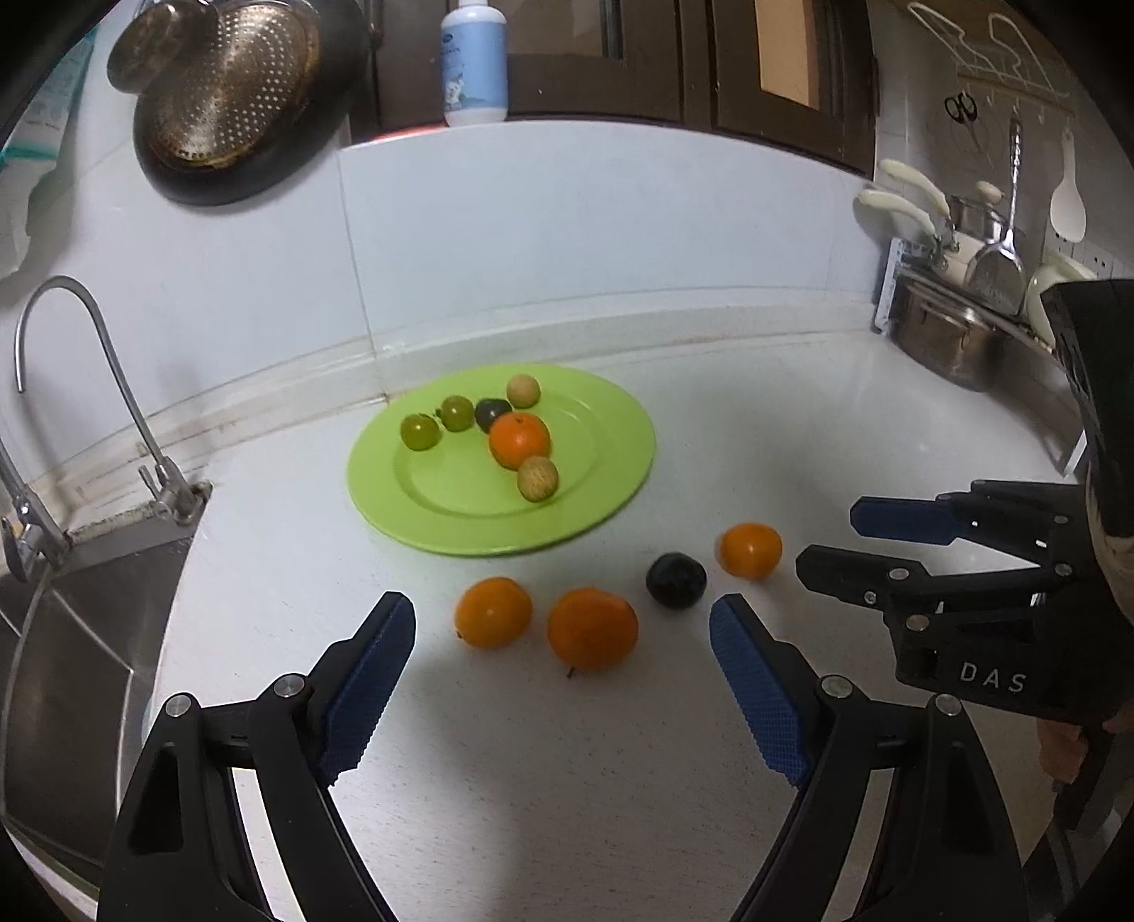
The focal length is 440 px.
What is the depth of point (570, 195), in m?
0.339
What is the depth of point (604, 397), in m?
0.339
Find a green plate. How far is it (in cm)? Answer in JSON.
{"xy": [446, 497], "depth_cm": 27.4}
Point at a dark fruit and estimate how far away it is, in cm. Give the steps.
Location: (675, 581)
Edges: (661, 603), (691, 558)
Size in the image = √((691 - 661)² + (603 - 558)²) = 54 px
Actual size ≈ 2.6 cm
Distance = focal length × actual size / size in the image = 440 × 2.6 / 54 = 21.2 cm
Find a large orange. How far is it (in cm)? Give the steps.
Location: (517, 437)
Edges: (490, 450), (545, 426)
Size in the image = √((545 - 490)² + (450 - 426)²) = 60 px
Actual size ≈ 3.9 cm
Distance = focal length × actual size / size in the image = 440 × 3.9 / 60 = 28.6 cm
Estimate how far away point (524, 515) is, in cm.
25.0
